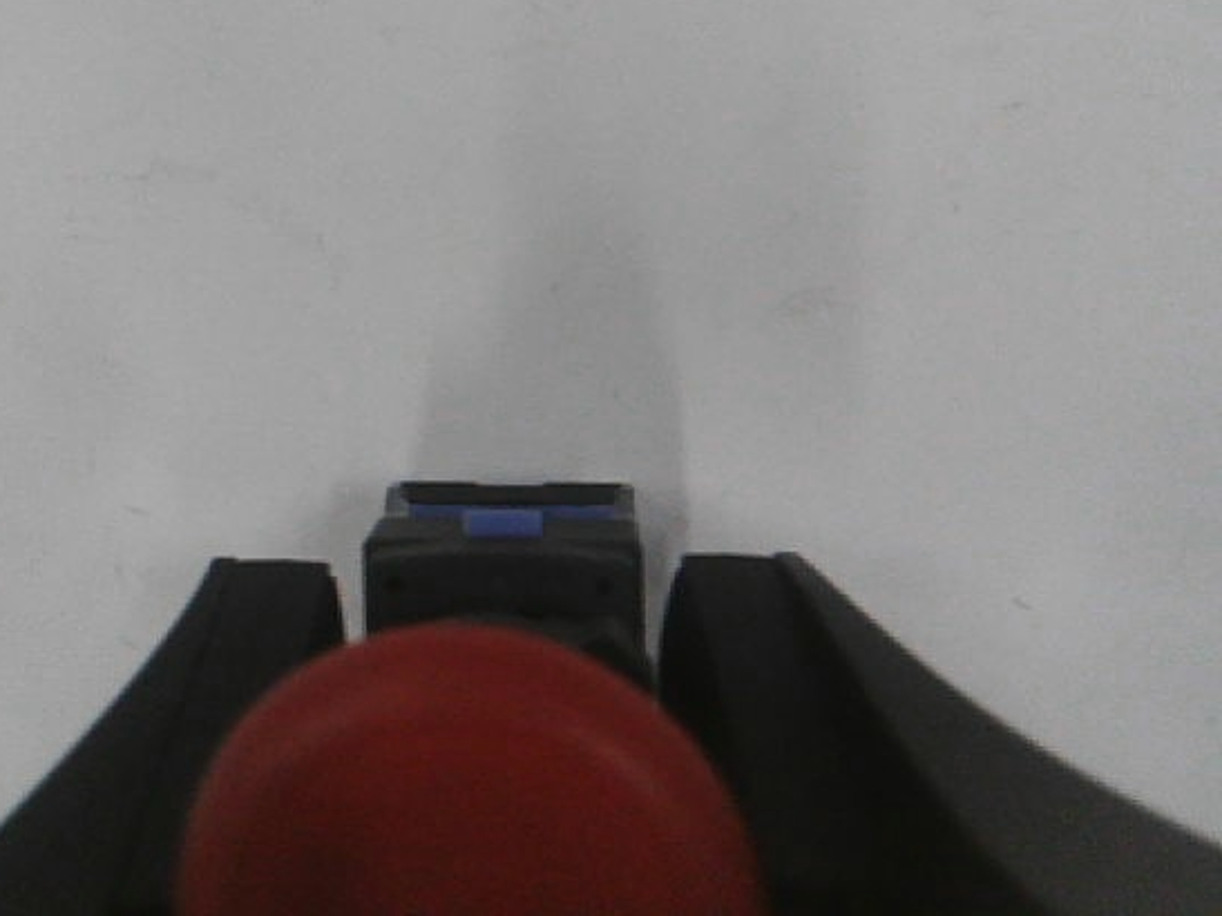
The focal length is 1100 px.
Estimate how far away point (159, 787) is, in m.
0.079
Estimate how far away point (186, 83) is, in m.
0.147
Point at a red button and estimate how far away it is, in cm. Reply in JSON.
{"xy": [450, 769], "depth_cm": 7.4}
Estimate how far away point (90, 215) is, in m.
0.149
